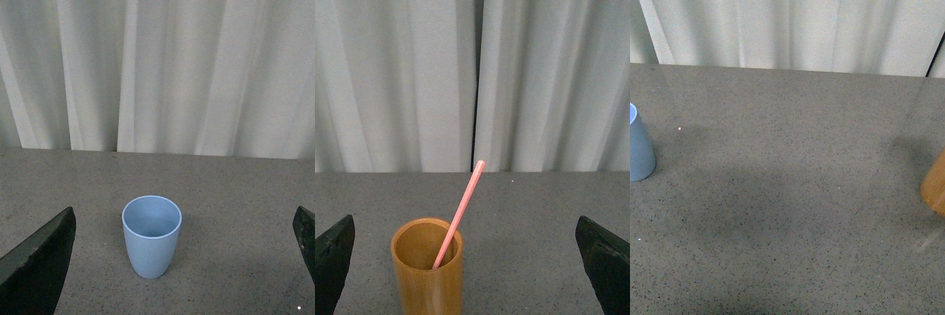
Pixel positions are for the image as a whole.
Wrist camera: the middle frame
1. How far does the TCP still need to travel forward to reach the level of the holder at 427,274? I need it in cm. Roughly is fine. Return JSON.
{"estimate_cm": 10}
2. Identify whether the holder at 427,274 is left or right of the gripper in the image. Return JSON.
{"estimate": "left"}
